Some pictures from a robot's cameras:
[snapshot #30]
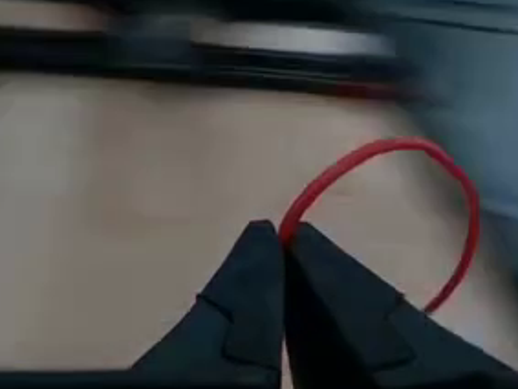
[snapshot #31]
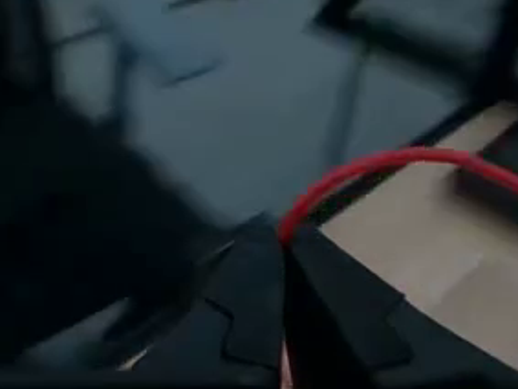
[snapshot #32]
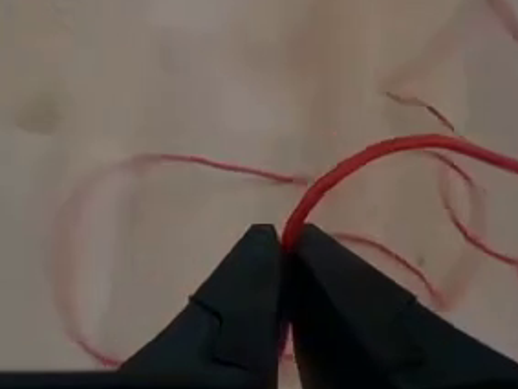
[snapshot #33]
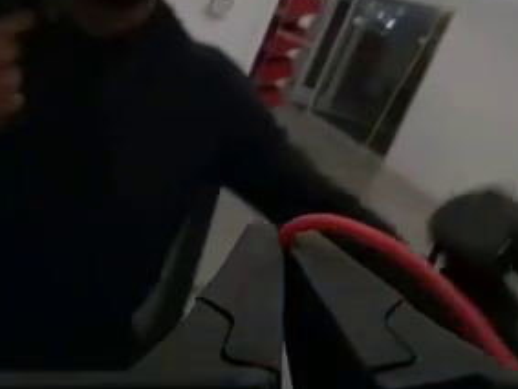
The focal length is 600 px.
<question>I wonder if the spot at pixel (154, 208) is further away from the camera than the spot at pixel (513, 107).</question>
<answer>No</answer>
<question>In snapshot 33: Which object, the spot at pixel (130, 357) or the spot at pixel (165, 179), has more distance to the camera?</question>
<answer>The spot at pixel (130, 357)</answer>
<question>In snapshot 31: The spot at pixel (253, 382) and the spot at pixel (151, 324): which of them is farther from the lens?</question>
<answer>The spot at pixel (151, 324)</answer>
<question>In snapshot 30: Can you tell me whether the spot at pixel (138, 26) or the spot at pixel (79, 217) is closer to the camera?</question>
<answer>The spot at pixel (79, 217)</answer>
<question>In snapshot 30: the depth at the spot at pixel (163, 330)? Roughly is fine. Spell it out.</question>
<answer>Four hundred sixty-one millimetres</answer>
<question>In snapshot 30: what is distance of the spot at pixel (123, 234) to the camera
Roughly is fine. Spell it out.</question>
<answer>Five hundred twenty-four millimetres</answer>
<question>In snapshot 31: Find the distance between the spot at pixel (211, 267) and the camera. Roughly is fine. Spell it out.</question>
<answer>Four hundred fifty-three millimetres</answer>
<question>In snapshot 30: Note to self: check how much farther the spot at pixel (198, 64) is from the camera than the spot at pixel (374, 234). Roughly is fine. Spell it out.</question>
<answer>One hundred forty millimetres</answer>
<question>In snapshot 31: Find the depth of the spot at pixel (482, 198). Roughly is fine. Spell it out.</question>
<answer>Five hundred sixty-five millimetres</answer>
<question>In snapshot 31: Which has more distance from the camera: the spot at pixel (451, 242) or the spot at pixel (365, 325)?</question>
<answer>The spot at pixel (451, 242)</answer>
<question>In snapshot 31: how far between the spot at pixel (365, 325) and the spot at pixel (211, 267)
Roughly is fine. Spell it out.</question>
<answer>Three hundred eighty-eight millimetres</answer>
